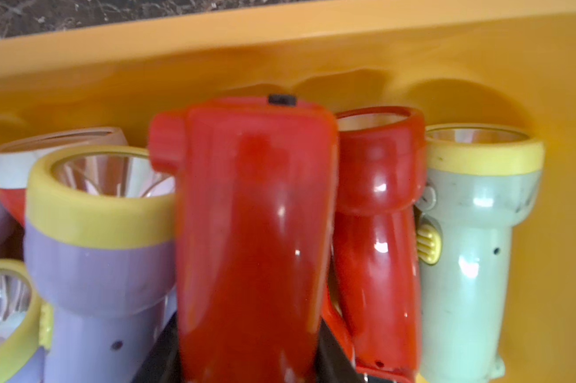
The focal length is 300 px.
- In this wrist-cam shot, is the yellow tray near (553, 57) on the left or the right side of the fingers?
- Hmm, right.
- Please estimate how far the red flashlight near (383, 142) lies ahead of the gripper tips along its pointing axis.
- About 3.5 cm, forward only.
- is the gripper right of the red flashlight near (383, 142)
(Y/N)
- N
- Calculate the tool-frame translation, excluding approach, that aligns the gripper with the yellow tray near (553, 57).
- It's 9.6 cm right and 7.2 cm up.
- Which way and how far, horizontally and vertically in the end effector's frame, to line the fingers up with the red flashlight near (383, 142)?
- Shift 4.9 cm right and 4.5 cm up.
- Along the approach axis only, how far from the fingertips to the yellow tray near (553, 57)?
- 3.3 cm more.
